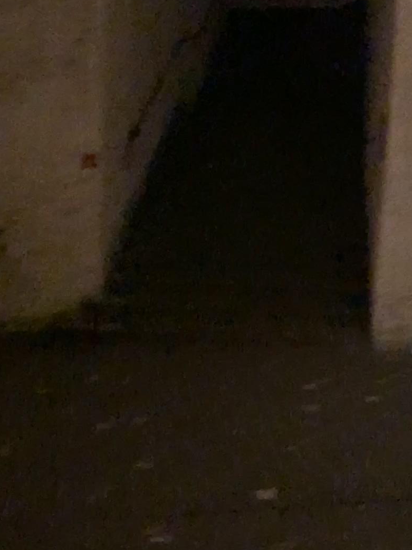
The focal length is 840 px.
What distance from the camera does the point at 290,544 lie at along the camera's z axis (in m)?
3.46

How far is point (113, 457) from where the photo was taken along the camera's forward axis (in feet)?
15.2

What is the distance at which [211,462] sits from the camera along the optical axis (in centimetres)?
456

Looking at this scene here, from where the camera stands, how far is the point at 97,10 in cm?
232

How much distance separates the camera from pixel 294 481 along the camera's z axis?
4.25m
